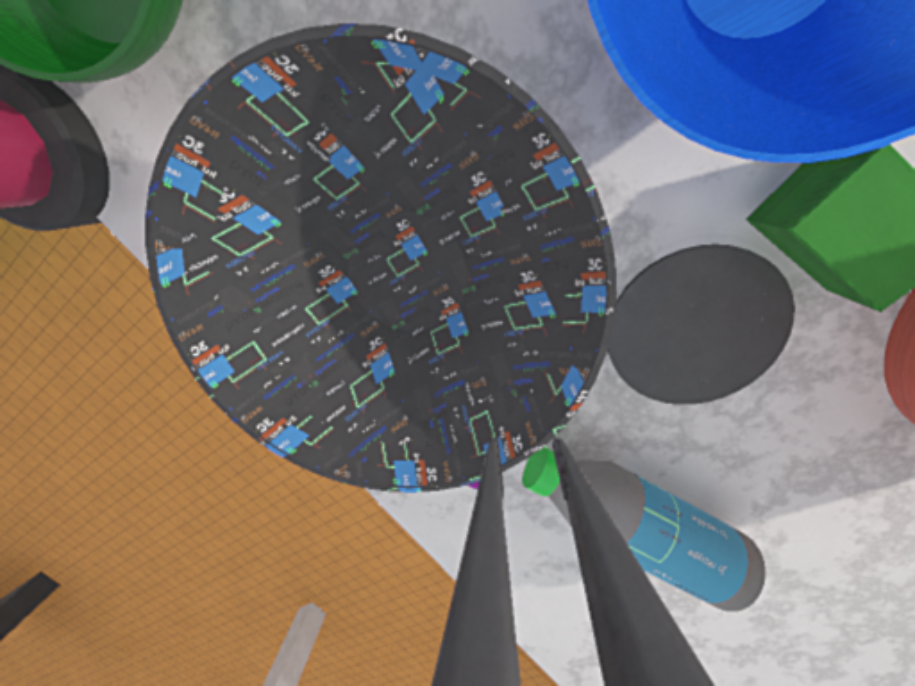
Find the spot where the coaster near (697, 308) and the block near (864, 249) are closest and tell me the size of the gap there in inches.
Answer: 0.3 inches.
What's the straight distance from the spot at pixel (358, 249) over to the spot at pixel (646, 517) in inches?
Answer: 9.6 inches.
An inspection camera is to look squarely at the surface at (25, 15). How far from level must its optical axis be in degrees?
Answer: 40°.
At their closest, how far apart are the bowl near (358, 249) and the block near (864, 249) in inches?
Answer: 3.5 inches.
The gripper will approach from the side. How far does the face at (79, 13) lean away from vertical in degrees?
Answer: 90°.
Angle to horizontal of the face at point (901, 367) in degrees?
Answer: 88°.
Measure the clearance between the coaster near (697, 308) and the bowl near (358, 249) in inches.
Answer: 2.3 inches.
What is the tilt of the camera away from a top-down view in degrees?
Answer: 25°.
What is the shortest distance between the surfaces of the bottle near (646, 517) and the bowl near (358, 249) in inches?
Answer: 1.9 inches.
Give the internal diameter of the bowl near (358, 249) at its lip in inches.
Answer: 8.2 inches.
